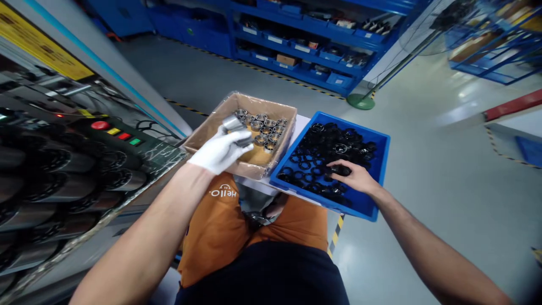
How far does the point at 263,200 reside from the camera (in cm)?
112.8

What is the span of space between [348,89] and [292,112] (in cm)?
195.6

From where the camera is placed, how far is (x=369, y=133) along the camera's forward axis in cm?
51.1

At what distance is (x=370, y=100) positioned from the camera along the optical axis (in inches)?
78.98

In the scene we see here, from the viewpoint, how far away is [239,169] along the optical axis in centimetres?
38.1

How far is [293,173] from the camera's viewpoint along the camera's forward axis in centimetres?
51.6

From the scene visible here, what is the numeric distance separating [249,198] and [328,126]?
96.7 centimetres

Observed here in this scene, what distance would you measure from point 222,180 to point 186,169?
0.784 feet

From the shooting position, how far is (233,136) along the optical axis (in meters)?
0.24

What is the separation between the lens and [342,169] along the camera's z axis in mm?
408

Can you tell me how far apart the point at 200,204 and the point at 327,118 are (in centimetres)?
58.9

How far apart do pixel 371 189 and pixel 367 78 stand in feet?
7.79

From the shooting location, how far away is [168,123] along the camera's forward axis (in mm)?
430

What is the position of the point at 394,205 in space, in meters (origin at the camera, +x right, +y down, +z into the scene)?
(0.281, 0.157, 0.305)

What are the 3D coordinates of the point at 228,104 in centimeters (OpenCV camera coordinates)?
(-16.7, -23.7, 48.7)

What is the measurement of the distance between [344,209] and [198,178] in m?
0.37

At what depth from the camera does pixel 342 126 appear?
1.708 feet

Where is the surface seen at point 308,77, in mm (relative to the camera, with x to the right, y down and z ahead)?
(494, -1437, 1887)

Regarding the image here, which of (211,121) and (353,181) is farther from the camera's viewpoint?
(211,121)
